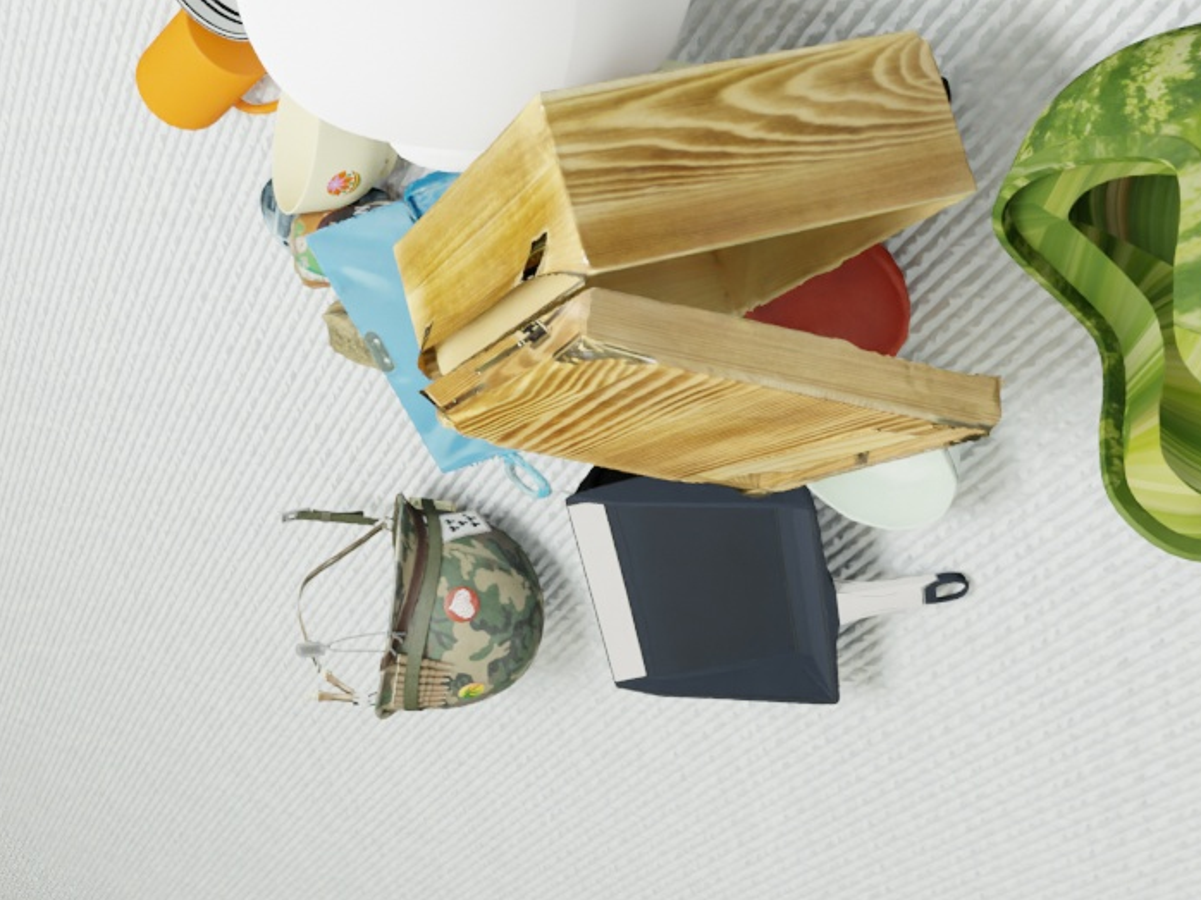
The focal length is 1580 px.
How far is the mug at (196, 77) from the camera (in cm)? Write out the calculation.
Edges: (135, 70), (264, 70)
True span ≈ 9.9 cm
Span in pixels = 264 − 135 = 129 px
Depth = focal length × true span ÷ span in pixels = 1580 × 9.9 ÷ 129 = 121.3 cm
